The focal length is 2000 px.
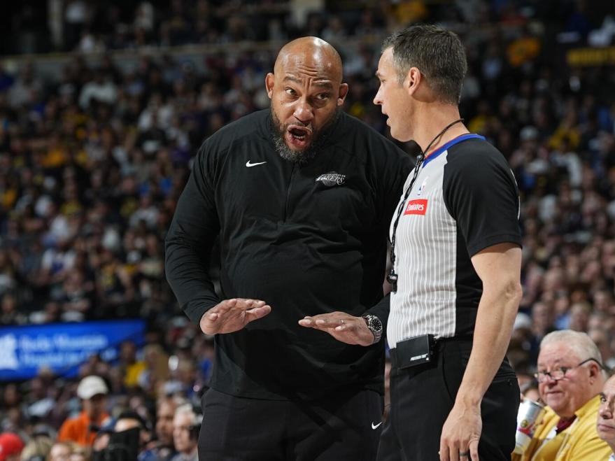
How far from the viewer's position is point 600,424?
8.01 metres

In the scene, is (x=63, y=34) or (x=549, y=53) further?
(x=63, y=34)

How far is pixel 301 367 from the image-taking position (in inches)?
265

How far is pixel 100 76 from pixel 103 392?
67.9 feet

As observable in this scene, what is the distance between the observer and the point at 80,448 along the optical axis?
14808mm

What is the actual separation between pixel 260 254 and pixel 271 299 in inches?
6.9

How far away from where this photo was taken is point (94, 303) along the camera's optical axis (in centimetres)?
2821

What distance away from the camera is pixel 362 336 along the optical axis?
21.0 feet

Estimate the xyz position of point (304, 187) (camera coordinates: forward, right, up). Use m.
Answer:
(6.94, -0.01, 0.15)

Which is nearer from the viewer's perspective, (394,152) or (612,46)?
(394,152)

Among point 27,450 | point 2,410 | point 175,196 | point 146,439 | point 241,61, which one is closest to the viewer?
point 146,439

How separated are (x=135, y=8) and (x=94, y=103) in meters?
6.65

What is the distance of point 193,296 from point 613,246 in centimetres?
1570

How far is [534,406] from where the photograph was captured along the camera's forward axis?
839 centimetres

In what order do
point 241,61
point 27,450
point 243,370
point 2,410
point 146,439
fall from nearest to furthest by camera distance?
point 243,370, point 146,439, point 27,450, point 2,410, point 241,61

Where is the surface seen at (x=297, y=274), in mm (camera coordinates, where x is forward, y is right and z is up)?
(6758, -33, -149)

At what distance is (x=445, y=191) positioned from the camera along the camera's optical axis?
558 centimetres

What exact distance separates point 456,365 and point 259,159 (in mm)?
1750

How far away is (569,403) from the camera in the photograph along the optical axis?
907 cm

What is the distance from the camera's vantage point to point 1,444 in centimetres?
1651

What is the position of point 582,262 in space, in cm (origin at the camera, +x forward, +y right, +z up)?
(2210, 304, -36)

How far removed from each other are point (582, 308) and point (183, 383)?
4.74 metres
